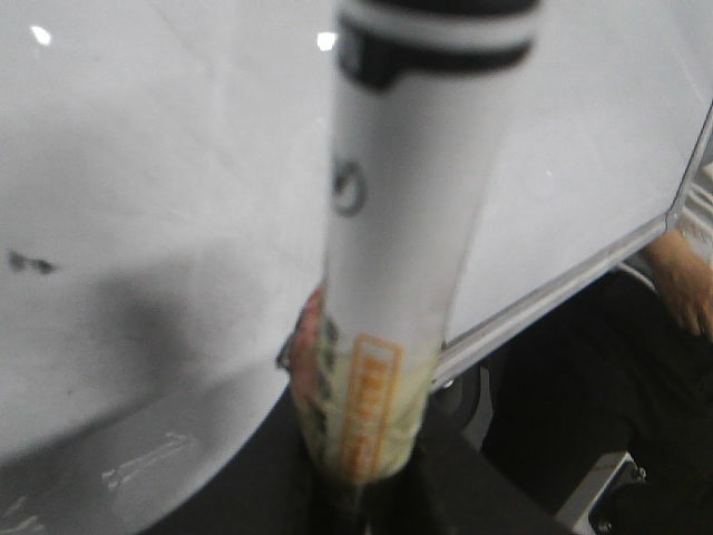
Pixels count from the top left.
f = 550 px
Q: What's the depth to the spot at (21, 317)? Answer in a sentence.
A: The depth is 3.7in.
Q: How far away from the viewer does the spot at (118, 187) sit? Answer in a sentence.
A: The camera is 3.8in from the spot at (118, 187).
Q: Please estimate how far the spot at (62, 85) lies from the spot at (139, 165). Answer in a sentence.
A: I'd say 0.7in.
